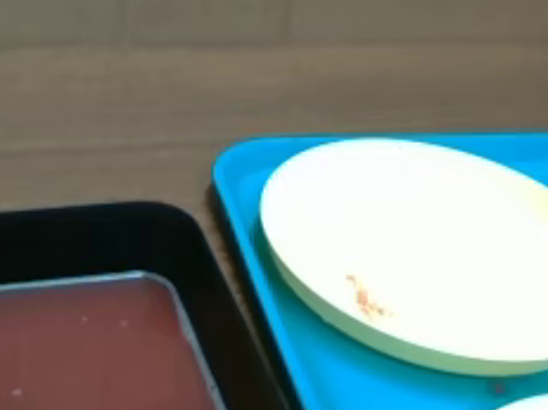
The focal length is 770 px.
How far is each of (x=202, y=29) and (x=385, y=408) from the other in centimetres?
39.9

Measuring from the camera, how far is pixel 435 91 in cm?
62.9

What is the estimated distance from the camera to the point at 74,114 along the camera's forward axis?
0.509m

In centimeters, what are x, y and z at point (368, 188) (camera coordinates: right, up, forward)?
(5.5, 1.0, 46.5)

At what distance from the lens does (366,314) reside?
375mm

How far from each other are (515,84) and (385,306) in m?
0.355

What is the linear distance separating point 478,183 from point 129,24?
1.005 ft

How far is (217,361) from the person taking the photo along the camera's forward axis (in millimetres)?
330

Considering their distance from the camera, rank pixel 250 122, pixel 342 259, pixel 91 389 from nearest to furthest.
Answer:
pixel 91 389 → pixel 342 259 → pixel 250 122

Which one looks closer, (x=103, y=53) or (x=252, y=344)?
(x=252, y=344)

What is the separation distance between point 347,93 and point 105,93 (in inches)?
7.34

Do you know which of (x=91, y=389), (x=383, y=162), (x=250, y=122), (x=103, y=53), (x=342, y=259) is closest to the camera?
(x=91, y=389)

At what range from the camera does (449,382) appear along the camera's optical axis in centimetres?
35.1

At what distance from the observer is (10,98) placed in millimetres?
514

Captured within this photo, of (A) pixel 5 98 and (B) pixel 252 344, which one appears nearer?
(B) pixel 252 344

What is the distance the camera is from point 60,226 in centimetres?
34.9

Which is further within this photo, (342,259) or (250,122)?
(250,122)

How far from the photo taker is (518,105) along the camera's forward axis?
62.9 centimetres

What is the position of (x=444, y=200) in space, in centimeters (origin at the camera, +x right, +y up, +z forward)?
(9.9, 0.4, 47.0)

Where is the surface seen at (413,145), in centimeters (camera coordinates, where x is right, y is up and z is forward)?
(8.5, 3.7, 48.5)

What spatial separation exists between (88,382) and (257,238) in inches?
5.25

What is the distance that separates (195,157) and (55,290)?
15.9 centimetres

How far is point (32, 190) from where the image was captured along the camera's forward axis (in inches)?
16.74
